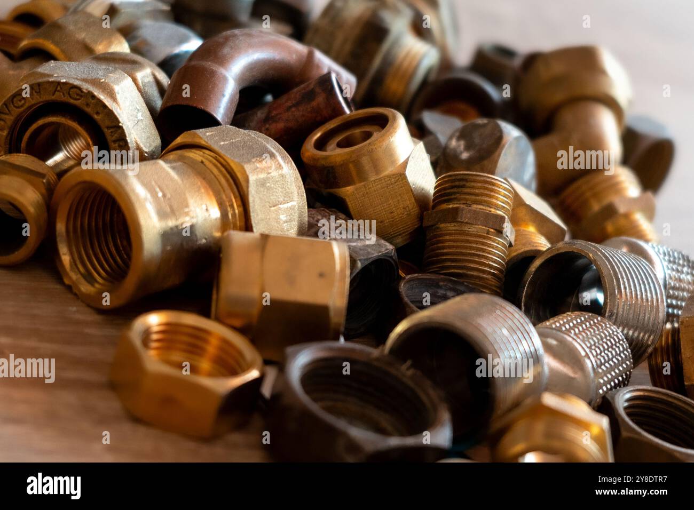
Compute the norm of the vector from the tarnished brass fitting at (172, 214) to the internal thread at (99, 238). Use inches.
0.9 inches

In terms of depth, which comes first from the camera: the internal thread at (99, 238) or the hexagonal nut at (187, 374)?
the hexagonal nut

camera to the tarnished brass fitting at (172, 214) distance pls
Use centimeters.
17.5 centimeters

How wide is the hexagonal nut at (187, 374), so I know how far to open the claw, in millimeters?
23 millimeters

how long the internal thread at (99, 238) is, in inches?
0.7 inches

